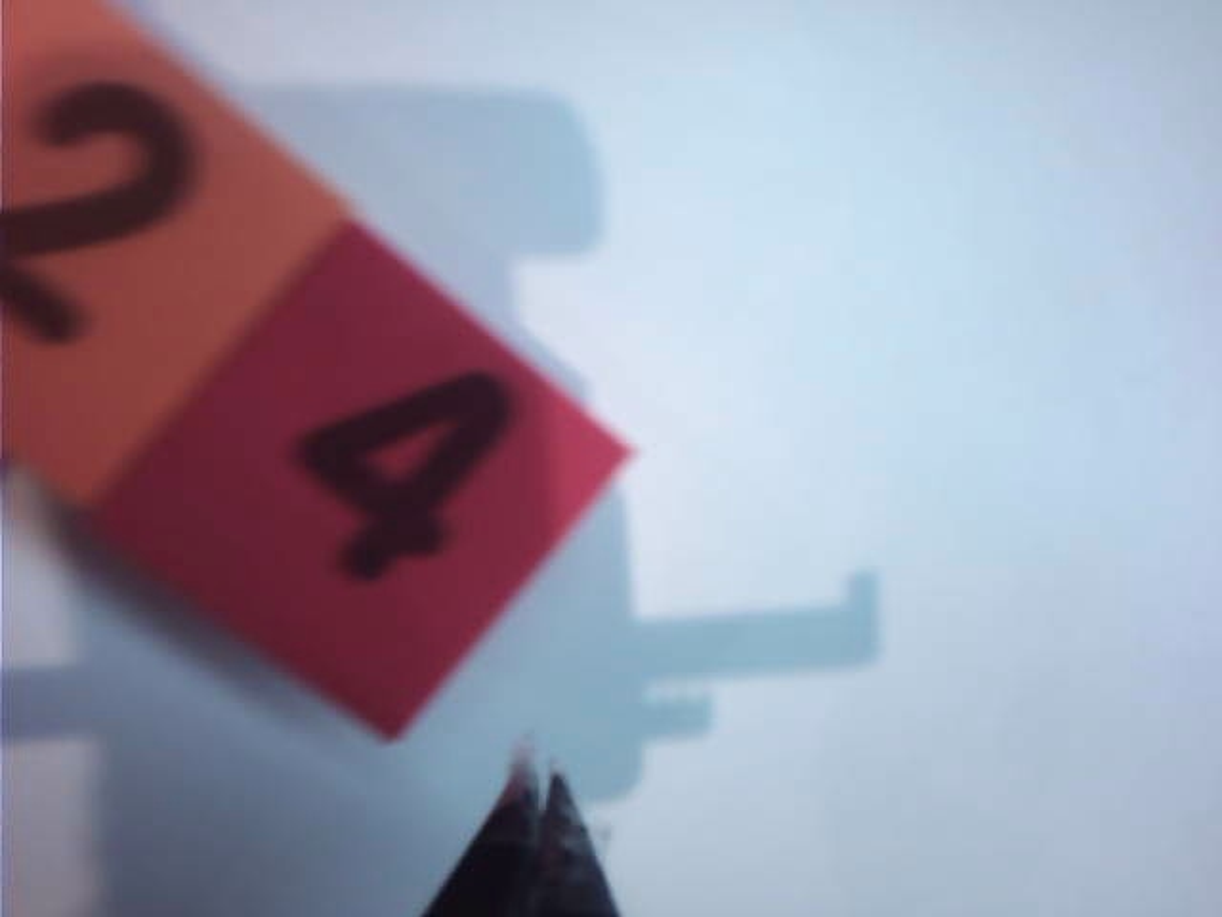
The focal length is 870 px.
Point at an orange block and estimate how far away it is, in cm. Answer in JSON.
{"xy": [159, 224], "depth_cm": 10.7}
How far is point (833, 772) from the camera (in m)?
0.18
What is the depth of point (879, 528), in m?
0.18
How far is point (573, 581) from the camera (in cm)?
17.0
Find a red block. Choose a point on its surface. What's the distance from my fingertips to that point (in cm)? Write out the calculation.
Where the fingertips would meet: pixel (540, 793), depth ≈ 9.6 cm
Red block: pixel (371, 472), depth ≈ 11.4 cm
Forward = object depth - fingertip depth = 11.4 - 9.6 = 1.8 cm
Right of the fingertips ≈ -2.4 cm
Down from the fingertips ≈ -3.5 cm
Total distance = √(forward² + right² + down²) = √(1.8² + (-2.4)² + (-3.5)²) = 4.6 cm
